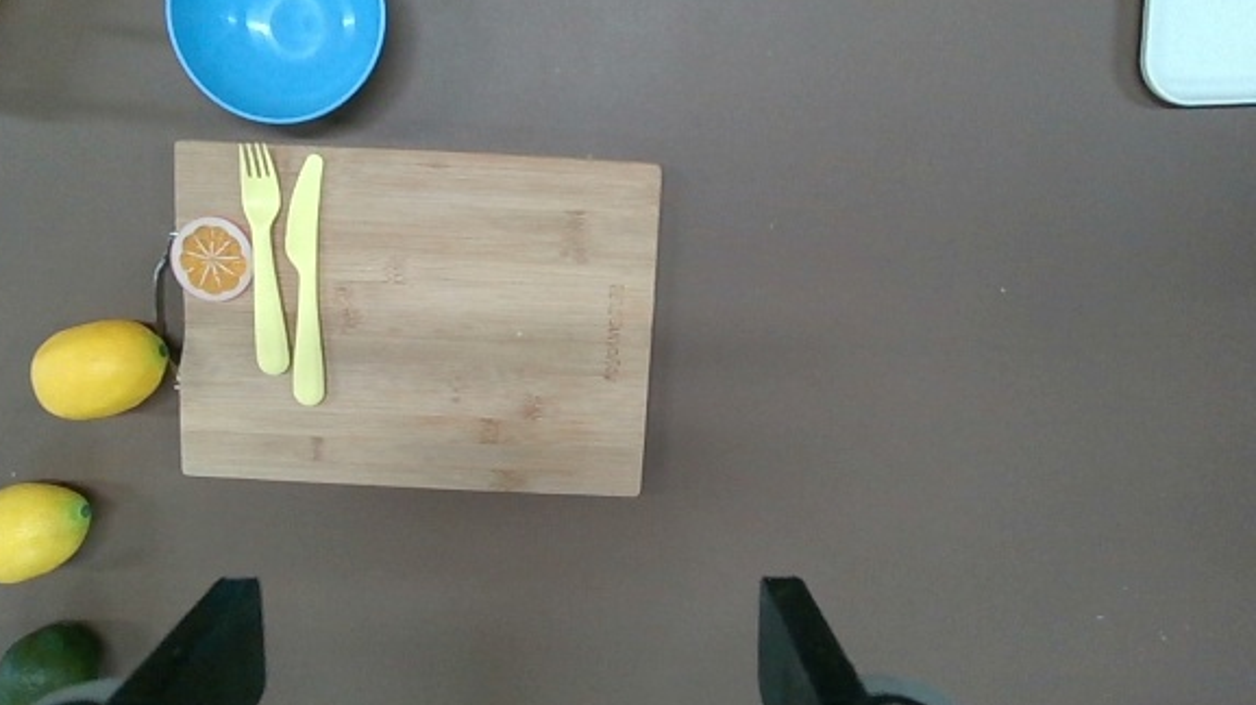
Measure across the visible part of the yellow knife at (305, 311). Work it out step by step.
Real span ≈ 16.6 cm
Edges: (304, 164), (306, 403)
Span in pixels = √((306 − 304)² + (403 − 164)²) = 239 px
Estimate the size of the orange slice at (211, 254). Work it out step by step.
Real span ≈ 5.5 cm
Edges: (211, 218), (211, 299)
Span in pixels = 299 − 218 = 81 px
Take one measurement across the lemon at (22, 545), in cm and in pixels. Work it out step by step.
Real span ≈ 6.5 cm
Edges: (22, 484), (22, 579)
Span in pixels = 579 − 484 = 95 px
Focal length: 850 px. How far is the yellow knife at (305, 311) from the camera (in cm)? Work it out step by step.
Depth = focal length × real span / span in pixels = 850 × 16.6 / 239 = 59.0 cm
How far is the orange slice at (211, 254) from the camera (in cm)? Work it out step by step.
Depth = focal length × real span / span in pixels = 850 × 5.5 / 81 = 57.7 cm
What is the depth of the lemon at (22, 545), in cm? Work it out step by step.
Depth = focal length × real span / span in pixels = 850 × 6.5 / 95 = 58.2 cm
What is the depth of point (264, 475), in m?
0.604
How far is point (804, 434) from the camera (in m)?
0.614
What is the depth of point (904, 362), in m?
0.607
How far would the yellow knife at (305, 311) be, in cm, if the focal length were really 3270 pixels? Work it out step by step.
Depth = focal length × real span / span in pixels = 3270 × 16.6 / 239 = 227.1 cm
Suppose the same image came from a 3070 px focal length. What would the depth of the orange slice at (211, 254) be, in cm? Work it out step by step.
Depth = focal length × real span / span in pixels = 3070 × 5.5 / 81 = 208.5 cm
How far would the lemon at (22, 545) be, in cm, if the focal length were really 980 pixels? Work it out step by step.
Depth = focal length × real span / span in pixels = 980 × 6.5 / 95 = 67.1 cm
